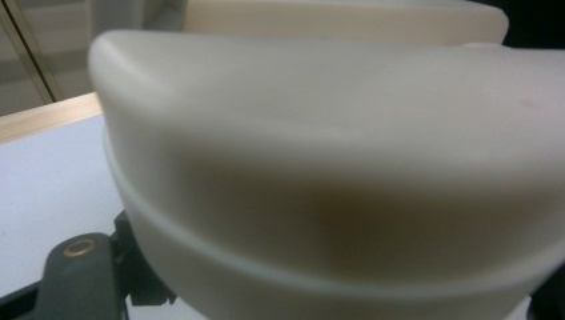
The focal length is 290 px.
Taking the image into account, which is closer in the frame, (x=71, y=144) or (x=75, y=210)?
(x=75, y=210)

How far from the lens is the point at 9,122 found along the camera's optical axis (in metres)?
0.28

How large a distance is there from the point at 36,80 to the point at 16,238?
4.112 feet

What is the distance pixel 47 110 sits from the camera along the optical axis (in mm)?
295

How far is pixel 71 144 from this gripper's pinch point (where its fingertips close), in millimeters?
192

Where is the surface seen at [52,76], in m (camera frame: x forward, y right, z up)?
(1.099, -0.882, 0.321)

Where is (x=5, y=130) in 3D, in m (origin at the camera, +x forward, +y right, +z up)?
(0.264, -0.254, 0.028)

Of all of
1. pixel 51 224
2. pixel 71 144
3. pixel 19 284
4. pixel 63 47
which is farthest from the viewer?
pixel 63 47

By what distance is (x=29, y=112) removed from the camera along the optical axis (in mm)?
289

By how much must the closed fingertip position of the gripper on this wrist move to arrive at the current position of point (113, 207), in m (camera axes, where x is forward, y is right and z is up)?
(0.051, -0.106, -0.019)

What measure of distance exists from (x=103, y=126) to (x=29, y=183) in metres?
0.07

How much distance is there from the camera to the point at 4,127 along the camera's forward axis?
10.49 inches

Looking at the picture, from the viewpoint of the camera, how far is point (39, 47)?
1034 mm

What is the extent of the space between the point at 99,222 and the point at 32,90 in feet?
4.19

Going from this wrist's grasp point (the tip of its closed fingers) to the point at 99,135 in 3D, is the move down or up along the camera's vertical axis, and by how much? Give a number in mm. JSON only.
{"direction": "up", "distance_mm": 27}

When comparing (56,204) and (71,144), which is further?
(71,144)

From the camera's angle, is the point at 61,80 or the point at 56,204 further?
the point at 61,80

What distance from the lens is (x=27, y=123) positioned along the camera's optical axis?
0.897ft

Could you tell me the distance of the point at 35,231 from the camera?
150 mm

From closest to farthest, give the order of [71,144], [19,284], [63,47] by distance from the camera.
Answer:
[19,284]
[71,144]
[63,47]

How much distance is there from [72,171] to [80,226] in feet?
0.18

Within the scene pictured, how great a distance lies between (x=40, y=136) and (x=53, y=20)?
1146 millimetres

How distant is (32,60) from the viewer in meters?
1.03

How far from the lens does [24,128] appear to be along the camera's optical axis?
26.7cm

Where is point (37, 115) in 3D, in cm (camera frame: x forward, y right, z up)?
(28.5, -24.4, 4.5)
